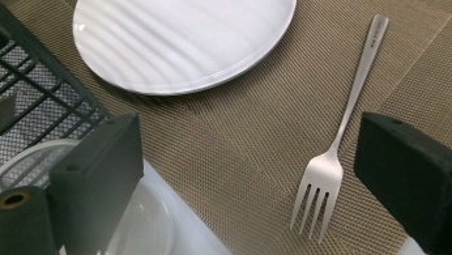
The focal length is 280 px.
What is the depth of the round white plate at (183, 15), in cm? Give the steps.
Actual size ≈ 18.9 cm
Edge pixels: (73, 24), (288, 24)
Size in pixels = 288 − 73 = 215 px
Depth = focal length × actual size / size in pixels = 280 × 18.9 / 215 = 24.6 cm
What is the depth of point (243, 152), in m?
0.201
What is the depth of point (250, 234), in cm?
17.8
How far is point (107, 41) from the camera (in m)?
0.252
